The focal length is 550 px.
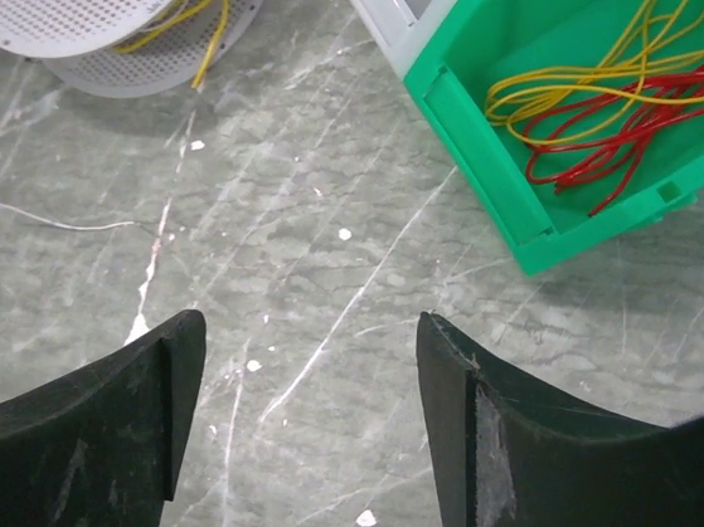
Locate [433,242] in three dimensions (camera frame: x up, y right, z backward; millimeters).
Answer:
(12, 45, -307)

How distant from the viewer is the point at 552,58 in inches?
11.64

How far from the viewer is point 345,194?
12.57 inches

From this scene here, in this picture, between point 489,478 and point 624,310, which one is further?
point 624,310

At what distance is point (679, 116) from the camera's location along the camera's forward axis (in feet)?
0.840

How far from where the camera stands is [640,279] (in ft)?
0.931

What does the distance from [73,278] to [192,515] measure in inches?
6.69

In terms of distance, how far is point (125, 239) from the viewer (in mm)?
349

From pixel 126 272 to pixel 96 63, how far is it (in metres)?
0.145

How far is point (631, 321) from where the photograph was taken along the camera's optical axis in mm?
283

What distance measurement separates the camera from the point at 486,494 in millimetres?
87

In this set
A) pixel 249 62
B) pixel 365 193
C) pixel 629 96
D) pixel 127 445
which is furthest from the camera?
pixel 249 62

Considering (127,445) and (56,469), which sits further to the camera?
(127,445)

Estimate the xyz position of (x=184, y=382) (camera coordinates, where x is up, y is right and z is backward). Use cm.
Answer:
(-2.9, -4.1, -13.2)

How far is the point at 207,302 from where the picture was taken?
0.334 m

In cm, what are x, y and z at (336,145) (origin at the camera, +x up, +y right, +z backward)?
(7.0, -0.9, -32.2)

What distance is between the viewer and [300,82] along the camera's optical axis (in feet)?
1.082

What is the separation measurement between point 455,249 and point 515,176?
0.061 metres

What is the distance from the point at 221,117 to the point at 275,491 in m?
0.229

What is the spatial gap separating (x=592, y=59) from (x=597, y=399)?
0.583 feet

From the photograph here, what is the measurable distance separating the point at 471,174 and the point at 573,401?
19.7cm

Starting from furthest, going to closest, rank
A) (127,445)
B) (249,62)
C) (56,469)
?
(249,62) > (127,445) > (56,469)

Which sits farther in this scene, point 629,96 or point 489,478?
point 629,96
